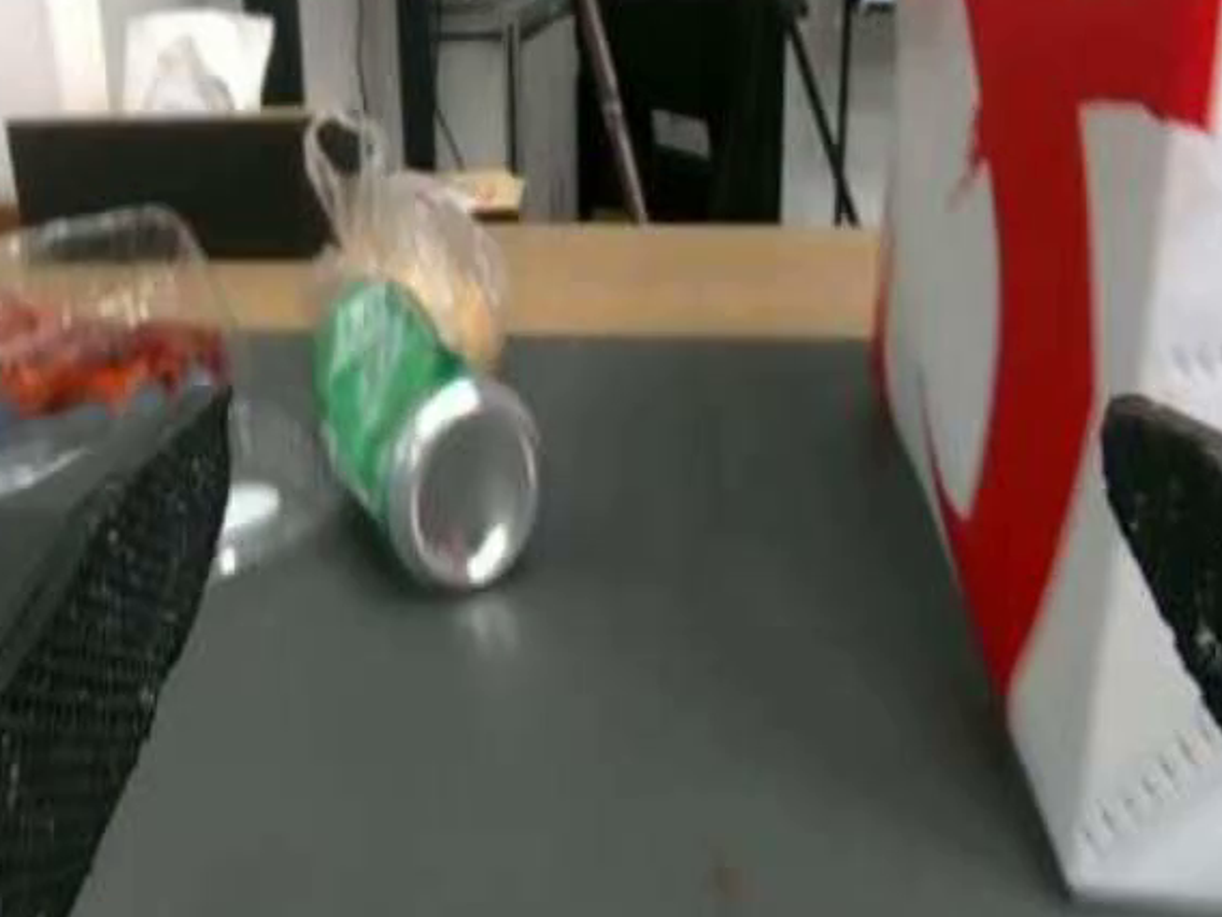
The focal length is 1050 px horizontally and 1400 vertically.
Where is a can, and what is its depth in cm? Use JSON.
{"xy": [431, 440], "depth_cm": 33.8}
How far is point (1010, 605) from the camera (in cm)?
26.2
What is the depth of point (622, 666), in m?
0.315
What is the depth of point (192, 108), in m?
0.771
